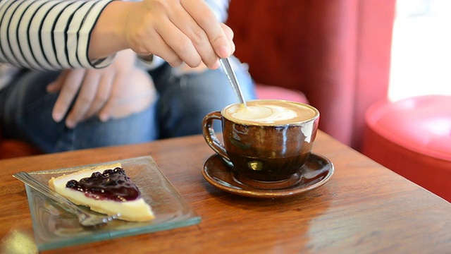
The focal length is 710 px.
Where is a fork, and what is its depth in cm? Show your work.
Position in the image: (65, 202)
Edge pixels: (14, 173), (104, 223)
Size in pixels = √((104 − 14)² + (223 − 173)²) = 103 px
Actual size ≈ 10.9 cm
Depth = focal length × actual size ÷ size in pixels = 710 × 10.9 ÷ 103 = 75.1 cm
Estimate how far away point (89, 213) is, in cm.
73.6
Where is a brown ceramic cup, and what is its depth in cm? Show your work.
Position in the image: (264, 137)
Edge pixels: (205, 139), (315, 136)
Size in pixels = √((315 − 205)² + (139 − 136)²) = 110 px
Actual size ≈ 12.4 cm
Depth = focal length × actual size ÷ size in pixels = 710 × 12.4 ÷ 110 = 80.0 cm
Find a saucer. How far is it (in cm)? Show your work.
Position in the image: (297, 187)
Edge pixels: (205, 178), (330, 177)
Size in pixels = √((330 − 205)² + (178 − 177)²) = 125 px
Actual size ≈ 14.5 cm
Depth = focal length × actual size ÷ size in pixels = 710 × 14.5 ÷ 125 = 82.4 cm
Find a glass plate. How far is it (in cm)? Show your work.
Position in the image: (75, 233)
Edge pixels: (32, 219), (182, 198)
Size in pixels = √((182 − 32)² + (219 − 198)²) = 151 px
Actual size ≈ 15.6 cm
Depth = focal length × actual size ÷ size in pixels = 710 × 15.6 ÷ 151 = 73.4 cm
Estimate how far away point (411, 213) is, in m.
0.765
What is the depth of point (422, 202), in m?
0.789
